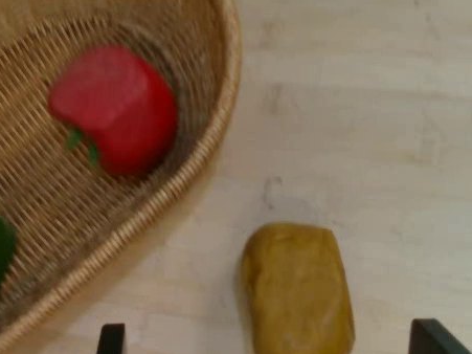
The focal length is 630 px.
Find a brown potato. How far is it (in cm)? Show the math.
Position in the image: (296, 301)
Edge pixels: (249, 314), (349, 291)
Span in the image = √((349 − 249)² + (314 − 291)²) = 103 px
True span ≈ 5.4 cm
Distance from the camera = focal length × true span / span in the image = 630 × 5.4 / 103 = 33.0 cm
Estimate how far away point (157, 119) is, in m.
0.38
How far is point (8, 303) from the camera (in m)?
0.42
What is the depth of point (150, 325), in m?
0.40
